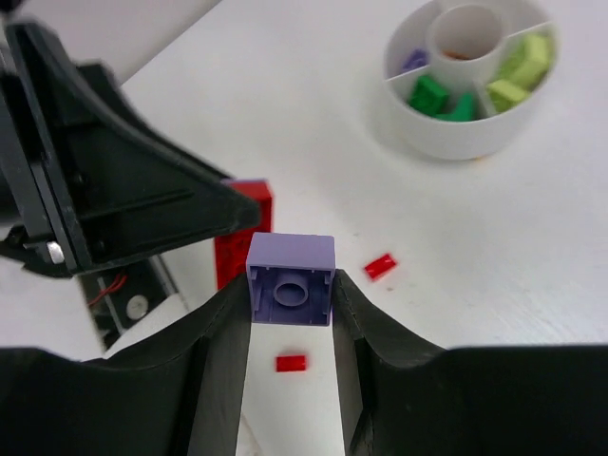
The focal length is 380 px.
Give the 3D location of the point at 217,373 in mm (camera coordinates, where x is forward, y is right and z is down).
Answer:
(86, -20, 33)

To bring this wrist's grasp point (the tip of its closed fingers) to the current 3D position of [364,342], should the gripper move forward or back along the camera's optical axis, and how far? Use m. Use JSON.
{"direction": "back", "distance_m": 0.071}

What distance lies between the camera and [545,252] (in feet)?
1.17

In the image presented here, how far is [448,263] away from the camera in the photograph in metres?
0.38

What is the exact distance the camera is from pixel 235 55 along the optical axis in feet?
1.83

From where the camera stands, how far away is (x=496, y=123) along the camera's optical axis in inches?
12.62

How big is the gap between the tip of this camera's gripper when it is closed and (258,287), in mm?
15

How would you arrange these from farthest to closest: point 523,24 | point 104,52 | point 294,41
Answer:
point 104,52 → point 294,41 → point 523,24

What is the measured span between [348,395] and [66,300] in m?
0.56

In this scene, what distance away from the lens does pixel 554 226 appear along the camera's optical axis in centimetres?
36.0

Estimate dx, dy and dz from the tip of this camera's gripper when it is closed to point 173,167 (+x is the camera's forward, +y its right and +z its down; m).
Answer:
(0.024, -0.056, -0.048)

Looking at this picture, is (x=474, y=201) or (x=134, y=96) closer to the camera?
(x=474, y=201)

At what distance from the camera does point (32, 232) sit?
0.532 ft

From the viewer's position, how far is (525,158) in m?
0.39

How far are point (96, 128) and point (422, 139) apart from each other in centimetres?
29.6

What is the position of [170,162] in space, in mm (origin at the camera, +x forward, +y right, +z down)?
(171, -62, -31)

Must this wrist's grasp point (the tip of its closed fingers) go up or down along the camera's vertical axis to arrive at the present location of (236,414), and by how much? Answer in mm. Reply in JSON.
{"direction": "down", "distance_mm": 34}

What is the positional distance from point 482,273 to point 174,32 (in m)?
0.59

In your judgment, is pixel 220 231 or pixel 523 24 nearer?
pixel 220 231

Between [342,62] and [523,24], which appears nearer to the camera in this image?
[523,24]

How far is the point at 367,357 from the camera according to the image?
6.9 cm

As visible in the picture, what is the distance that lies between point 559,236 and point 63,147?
15.79 inches

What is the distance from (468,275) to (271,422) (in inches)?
9.90

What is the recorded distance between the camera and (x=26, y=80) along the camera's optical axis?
0.14 m

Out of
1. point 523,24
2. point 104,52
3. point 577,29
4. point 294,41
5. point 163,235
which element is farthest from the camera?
point 104,52

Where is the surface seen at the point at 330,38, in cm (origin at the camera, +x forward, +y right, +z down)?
(51.3, 3.3, -26.4)

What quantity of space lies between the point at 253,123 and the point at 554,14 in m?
0.38
